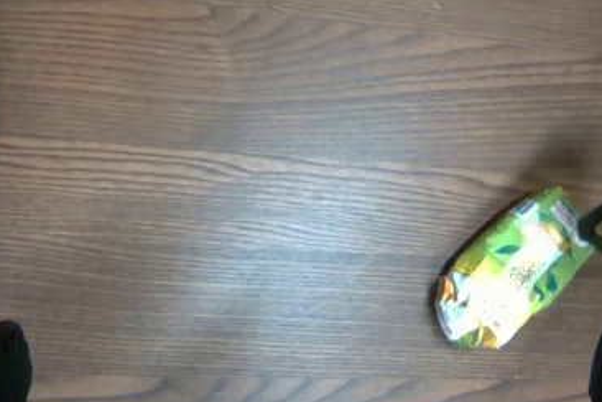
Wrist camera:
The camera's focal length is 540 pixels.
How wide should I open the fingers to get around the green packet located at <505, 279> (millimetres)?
Looks like 68 millimetres.
